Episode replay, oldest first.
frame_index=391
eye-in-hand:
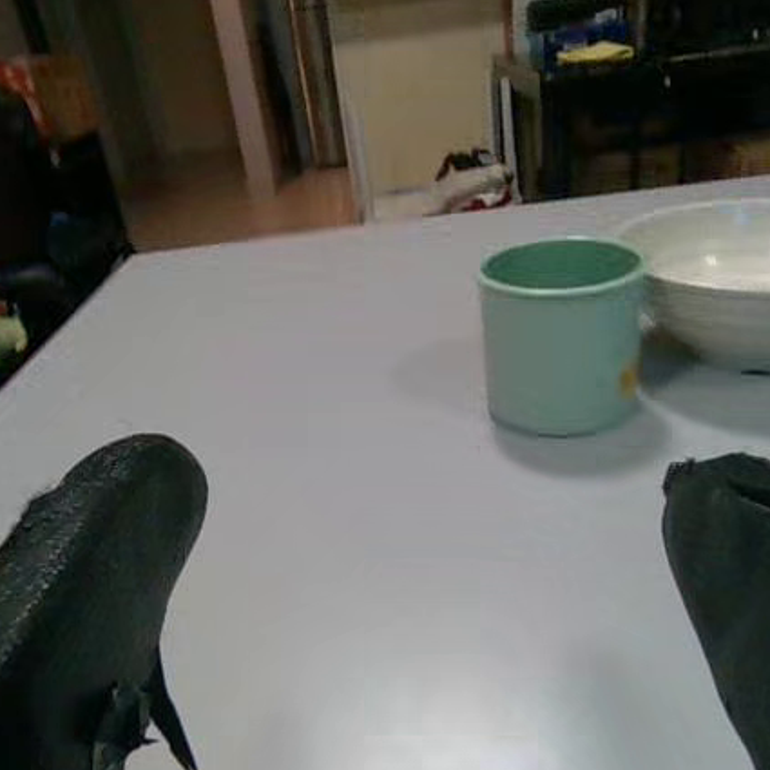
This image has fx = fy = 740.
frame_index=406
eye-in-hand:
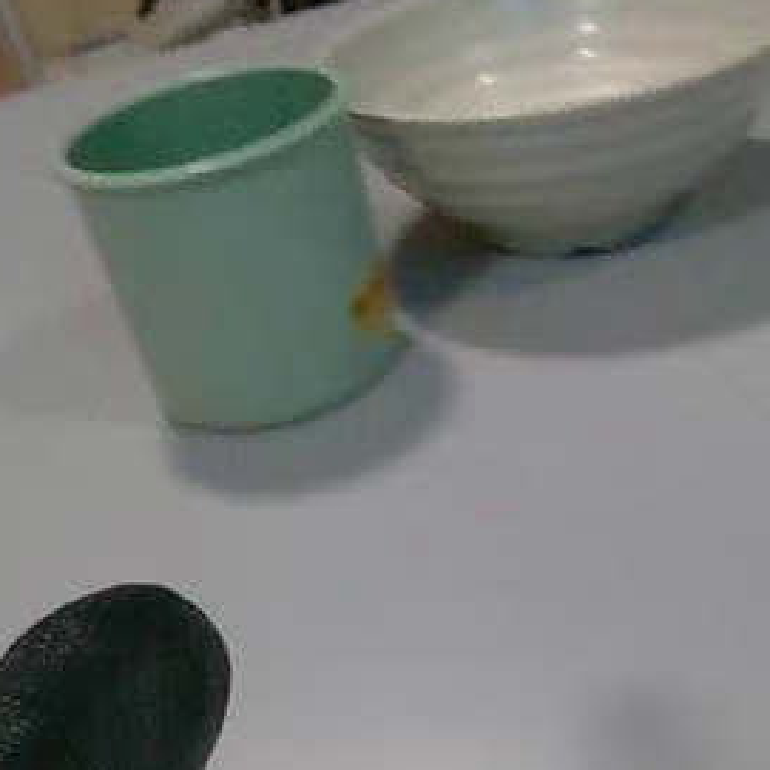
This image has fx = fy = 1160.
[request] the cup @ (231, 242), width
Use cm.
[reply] 7.0 centimetres
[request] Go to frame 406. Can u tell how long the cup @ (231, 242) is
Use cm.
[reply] 10.3 centimetres
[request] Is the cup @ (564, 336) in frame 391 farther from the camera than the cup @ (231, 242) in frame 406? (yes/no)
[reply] yes
